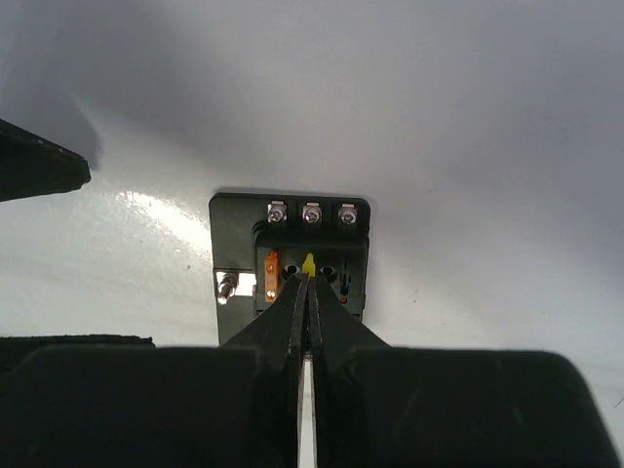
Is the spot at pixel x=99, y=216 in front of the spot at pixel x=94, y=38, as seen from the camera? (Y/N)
N.
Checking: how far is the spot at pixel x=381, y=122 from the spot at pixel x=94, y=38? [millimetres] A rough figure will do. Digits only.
119
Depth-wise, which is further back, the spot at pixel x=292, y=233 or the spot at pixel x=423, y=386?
spot at pixel x=292, y=233
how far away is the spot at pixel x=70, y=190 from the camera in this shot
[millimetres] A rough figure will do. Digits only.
169
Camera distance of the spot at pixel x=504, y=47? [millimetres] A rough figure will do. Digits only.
145
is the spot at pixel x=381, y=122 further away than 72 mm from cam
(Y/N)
Y.
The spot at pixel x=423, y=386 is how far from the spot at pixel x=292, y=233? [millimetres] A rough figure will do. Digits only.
136
